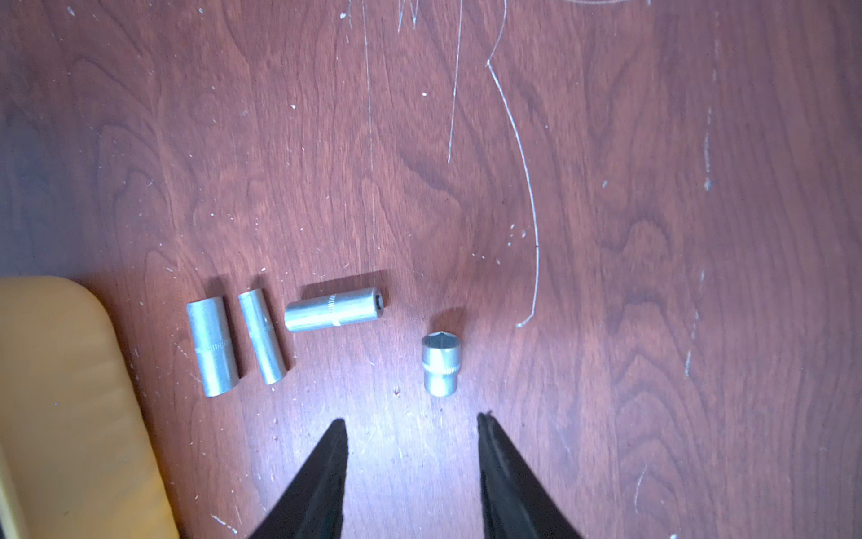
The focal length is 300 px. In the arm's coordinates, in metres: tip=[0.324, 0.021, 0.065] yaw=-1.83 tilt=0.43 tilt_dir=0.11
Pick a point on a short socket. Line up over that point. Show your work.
Short socket: pixel (441, 345)
Where the gripper would land: (436, 382)
Error right in the picture: about 0.002 m
Error up in the picture: about 0.015 m
Picture right, in the arm's axes = (cos(yaw), sin(yaw)) = (cos(-1.83), sin(-1.83)) = (-0.256, -0.967)
Picture up, in the arm's axes = (-sin(yaw), cos(yaw)) = (0.967, -0.256)
Move = error right * picture right + error up * picture up = 0.002 * (-0.256, -0.967) + 0.015 * (0.967, -0.256) = (0.014, -0.006) m
New position = tip + move = (0.324, 0.021) + (0.014, -0.006) = (0.338, 0.015) m
Distance to move = sqrt(0.014^2 + (-0.006)^2) = 0.015 m
Lined up before moving (within 0.02 m)? 0.015 < 0.02, so yes
